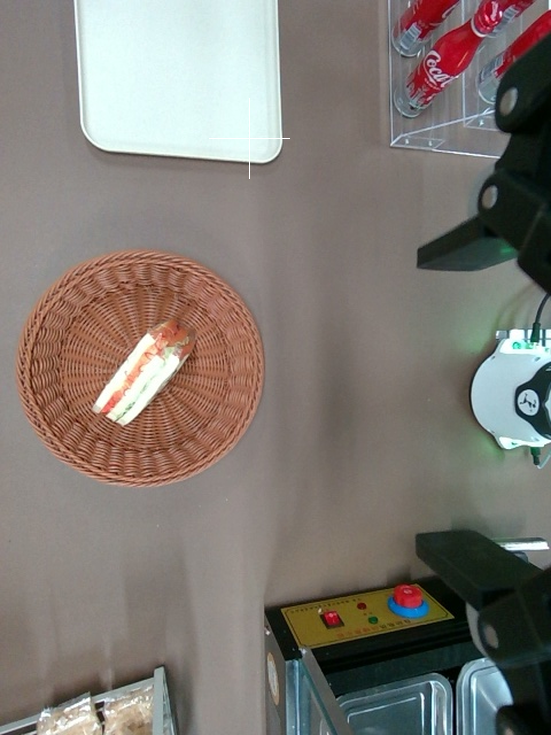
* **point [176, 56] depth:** 59.5 centimeters
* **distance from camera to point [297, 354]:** 66.2 centimeters
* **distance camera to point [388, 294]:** 69.9 centimeters
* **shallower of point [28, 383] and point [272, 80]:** Point [28, 383]
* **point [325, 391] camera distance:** 67.7 centimeters
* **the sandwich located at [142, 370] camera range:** 50.1 centimeters
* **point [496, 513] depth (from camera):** 77.4 centimeters
